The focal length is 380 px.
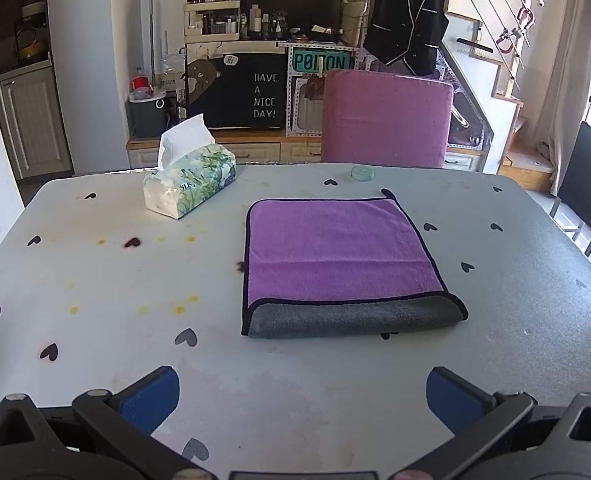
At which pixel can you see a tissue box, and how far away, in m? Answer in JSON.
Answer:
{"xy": [189, 180], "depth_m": 0.632}

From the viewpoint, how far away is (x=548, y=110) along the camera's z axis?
2.547 metres

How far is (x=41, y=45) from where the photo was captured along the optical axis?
172.8cm

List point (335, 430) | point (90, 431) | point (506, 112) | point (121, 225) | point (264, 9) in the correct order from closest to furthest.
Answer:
point (90, 431) < point (335, 430) < point (121, 225) < point (264, 9) < point (506, 112)

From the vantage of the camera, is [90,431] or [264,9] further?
[264,9]

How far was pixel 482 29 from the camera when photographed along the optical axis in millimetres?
1865

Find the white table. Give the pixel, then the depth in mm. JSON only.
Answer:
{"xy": [103, 278], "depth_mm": 514}

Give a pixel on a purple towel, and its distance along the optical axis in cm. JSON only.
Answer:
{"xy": [334, 253], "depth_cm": 58.0}

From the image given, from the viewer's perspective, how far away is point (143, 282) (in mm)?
512

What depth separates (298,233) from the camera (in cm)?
61.6

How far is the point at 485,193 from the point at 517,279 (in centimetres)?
30.6

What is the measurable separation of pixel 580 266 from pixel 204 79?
7.027ft

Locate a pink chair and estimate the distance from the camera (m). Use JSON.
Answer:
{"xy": [387, 117], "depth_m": 1.991}

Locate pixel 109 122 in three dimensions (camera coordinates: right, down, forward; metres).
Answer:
(-1.169, -0.771, 2.083)

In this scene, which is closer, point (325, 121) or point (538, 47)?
point (325, 121)

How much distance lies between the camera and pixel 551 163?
2.577 m

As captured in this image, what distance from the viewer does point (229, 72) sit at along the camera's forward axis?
207.8 cm

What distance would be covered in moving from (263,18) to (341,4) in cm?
64.3

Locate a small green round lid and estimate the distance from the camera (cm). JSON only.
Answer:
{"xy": [362, 172], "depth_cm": 82.4}

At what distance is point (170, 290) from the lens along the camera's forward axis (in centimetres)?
50.3

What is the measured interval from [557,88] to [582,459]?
135.19 inches

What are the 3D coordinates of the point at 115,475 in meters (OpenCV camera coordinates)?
(-0.034, 0.043, 0.054)
